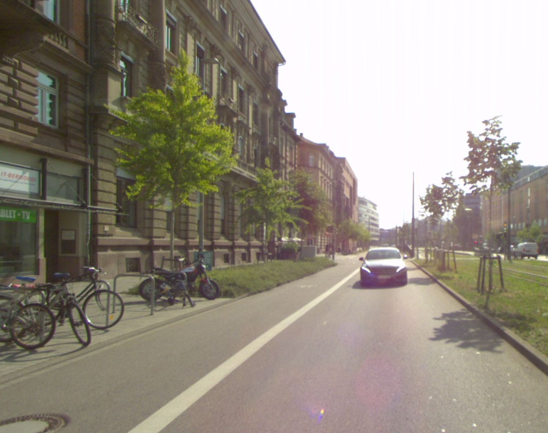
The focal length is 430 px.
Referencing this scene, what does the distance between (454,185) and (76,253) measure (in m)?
17.2

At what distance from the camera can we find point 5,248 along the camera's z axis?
52.7ft

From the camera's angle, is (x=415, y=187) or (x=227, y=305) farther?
(x=415, y=187)

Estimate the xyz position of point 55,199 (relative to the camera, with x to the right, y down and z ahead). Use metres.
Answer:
(-7.32, -0.50, 18.05)

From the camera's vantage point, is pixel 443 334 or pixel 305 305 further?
pixel 305 305

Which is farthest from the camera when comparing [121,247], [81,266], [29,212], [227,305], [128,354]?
[121,247]

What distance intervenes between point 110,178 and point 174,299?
909 centimetres

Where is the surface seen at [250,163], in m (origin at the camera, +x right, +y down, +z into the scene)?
(-1.20, -4.01, 35.00)

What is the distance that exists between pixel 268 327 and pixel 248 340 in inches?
49.1

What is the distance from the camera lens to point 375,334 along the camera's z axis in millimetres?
8940

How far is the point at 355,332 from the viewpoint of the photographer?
26.2 feet

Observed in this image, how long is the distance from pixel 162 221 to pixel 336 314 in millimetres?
13896

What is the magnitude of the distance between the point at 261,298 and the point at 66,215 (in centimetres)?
727

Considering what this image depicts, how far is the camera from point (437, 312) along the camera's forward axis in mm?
11419

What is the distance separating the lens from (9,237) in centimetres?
1607

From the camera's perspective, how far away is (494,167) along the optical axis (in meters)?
12.2

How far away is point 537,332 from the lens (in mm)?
7841

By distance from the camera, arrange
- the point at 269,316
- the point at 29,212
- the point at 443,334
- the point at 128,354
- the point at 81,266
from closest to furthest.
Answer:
1. the point at 128,354
2. the point at 443,334
3. the point at 269,316
4. the point at 29,212
5. the point at 81,266

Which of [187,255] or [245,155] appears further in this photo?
[245,155]

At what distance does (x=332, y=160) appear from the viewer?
74734 millimetres

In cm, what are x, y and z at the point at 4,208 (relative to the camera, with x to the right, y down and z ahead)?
(-626, -11, 1275)

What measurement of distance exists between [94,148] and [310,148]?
157 feet

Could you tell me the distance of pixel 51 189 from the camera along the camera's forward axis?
59.3ft
